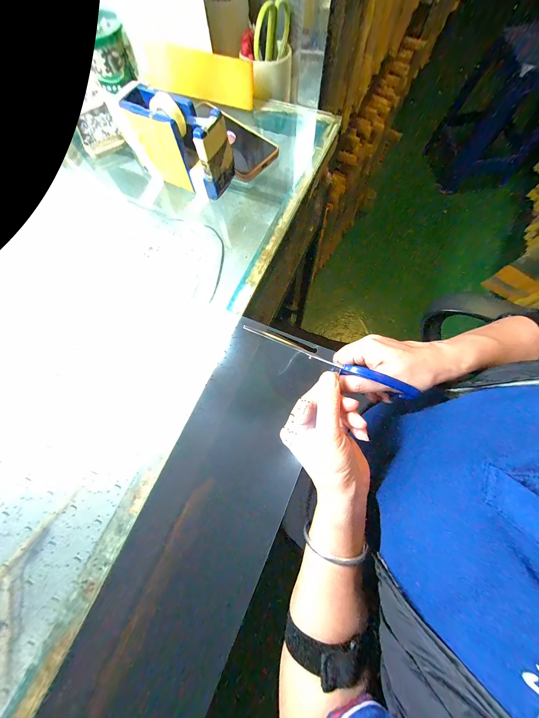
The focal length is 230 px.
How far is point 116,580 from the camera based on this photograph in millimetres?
269

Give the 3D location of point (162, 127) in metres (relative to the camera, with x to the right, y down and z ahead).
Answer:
(-0.123, -0.266, 0.269)

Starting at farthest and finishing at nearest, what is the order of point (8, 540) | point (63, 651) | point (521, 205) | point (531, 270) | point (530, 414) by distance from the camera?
point (521, 205) → point (531, 270) → point (8, 540) → point (63, 651) → point (530, 414)

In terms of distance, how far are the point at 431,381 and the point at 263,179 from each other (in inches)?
22.69

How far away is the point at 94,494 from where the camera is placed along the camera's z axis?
0.232m

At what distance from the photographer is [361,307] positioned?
1112 millimetres

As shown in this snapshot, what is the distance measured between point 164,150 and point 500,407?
0.456m

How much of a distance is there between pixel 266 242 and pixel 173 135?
0.154 meters

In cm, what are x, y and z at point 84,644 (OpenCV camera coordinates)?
(-17.5, 27.0, 22.2)

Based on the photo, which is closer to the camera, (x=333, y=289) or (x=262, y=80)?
(x=262, y=80)

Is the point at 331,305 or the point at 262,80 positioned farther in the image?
the point at 331,305

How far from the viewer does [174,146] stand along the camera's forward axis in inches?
11.18

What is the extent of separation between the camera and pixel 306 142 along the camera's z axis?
1.376 feet

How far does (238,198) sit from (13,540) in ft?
2.188

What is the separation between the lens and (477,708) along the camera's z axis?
11.2 cm

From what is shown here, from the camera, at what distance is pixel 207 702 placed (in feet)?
0.714

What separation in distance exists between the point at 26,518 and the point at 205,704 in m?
0.243

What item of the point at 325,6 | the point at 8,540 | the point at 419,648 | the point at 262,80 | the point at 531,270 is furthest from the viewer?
the point at 531,270

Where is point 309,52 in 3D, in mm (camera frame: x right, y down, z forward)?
(59, -457, 349)

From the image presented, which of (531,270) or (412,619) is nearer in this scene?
(412,619)

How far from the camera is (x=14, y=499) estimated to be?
0.235 m

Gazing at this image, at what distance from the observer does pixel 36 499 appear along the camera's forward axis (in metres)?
0.234

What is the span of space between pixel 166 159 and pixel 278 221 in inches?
6.51
